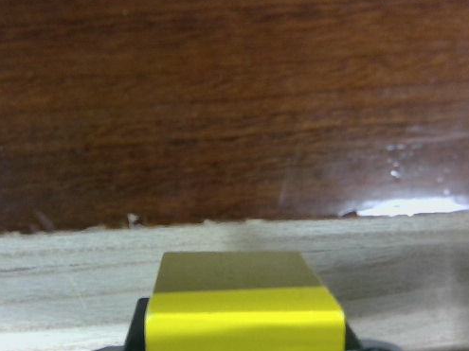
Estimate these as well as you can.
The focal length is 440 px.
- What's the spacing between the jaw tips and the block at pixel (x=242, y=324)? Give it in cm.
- ~5.5 centimetres
